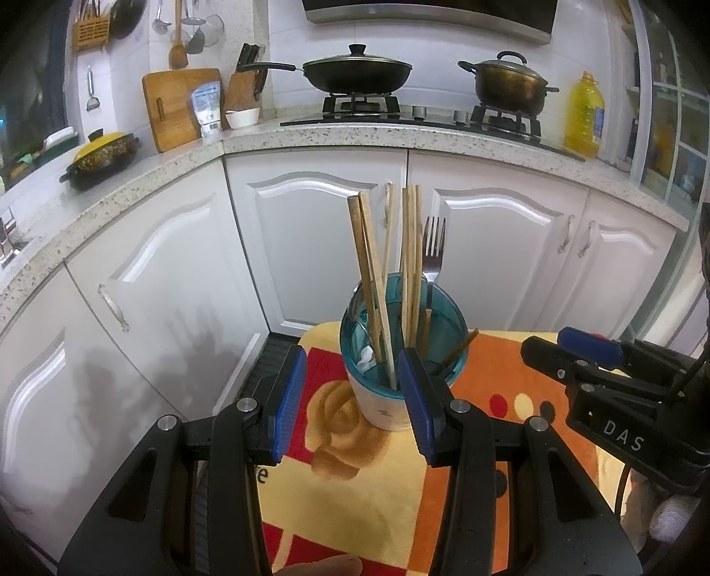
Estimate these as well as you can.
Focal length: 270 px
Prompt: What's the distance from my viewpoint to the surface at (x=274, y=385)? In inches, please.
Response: Around 4 inches.

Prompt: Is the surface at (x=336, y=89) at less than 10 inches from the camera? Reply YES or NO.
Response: NO.

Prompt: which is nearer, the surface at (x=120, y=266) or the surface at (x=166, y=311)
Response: The surface at (x=120, y=266).

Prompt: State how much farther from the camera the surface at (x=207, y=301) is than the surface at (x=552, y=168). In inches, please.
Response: Around 9 inches.

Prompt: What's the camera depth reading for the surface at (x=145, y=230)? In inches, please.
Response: Around 16 inches.

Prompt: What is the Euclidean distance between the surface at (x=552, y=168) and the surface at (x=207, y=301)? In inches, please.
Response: Around 34 inches.

